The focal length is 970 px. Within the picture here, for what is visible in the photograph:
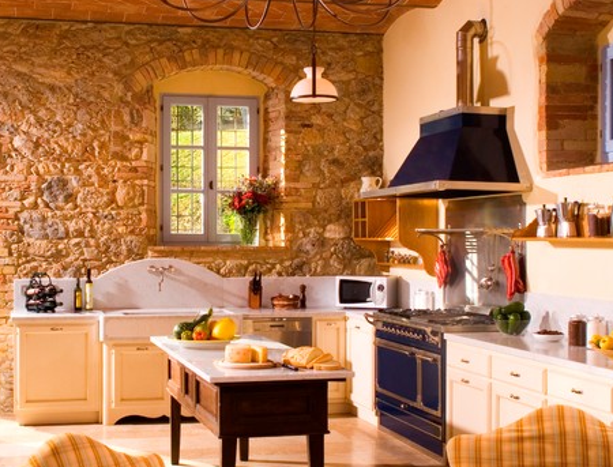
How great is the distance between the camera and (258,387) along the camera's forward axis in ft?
16.1

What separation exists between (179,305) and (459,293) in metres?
2.52

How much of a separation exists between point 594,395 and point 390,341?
263 centimetres

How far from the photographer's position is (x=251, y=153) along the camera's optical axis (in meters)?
9.41

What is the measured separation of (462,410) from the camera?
6.40 meters

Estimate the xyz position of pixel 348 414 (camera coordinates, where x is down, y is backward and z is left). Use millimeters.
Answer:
(1609, -8583, -366)

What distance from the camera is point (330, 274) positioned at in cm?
931

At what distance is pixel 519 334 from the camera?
22.1ft

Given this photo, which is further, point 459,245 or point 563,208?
point 459,245

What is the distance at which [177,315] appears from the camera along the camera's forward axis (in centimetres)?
820

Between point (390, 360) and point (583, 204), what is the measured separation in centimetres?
202

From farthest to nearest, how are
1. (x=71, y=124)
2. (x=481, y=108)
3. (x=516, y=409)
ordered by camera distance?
(x=71, y=124), (x=481, y=108), (x=516, y=409)

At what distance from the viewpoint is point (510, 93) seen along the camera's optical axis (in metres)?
7.26

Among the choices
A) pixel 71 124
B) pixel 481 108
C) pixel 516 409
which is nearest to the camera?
pixel 516 409

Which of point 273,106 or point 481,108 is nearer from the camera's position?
point 481,108

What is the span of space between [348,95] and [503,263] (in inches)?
113

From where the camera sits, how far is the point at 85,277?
28.1ft

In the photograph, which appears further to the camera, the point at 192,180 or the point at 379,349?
the point at 192,180

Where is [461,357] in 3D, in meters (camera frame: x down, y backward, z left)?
(0.82, -6.44, -1.01)

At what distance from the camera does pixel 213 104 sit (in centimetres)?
932

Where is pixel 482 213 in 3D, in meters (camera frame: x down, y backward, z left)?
(-0.15, -7.67, -1.34)

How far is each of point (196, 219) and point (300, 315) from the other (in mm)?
1513

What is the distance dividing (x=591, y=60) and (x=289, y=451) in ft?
11.1
